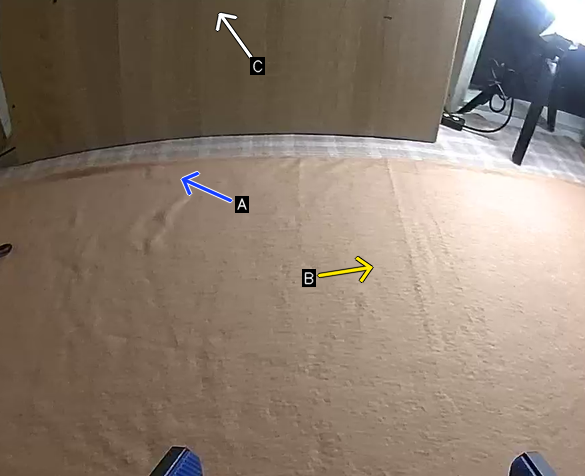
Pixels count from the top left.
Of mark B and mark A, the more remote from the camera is mark A.
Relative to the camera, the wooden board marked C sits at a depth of 404 mm.
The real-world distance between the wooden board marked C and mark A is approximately 189 mm.
